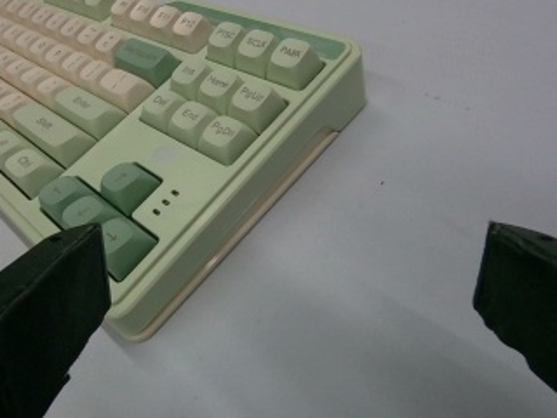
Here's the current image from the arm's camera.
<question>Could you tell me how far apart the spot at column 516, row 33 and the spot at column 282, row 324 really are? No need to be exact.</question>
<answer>Close to 20 cm.</answer>
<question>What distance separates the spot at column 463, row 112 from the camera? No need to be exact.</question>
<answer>Maybe 18 cm.</answer>
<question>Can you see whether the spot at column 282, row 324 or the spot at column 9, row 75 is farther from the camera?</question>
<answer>Farther: the spot at column 9, row 75</answer>
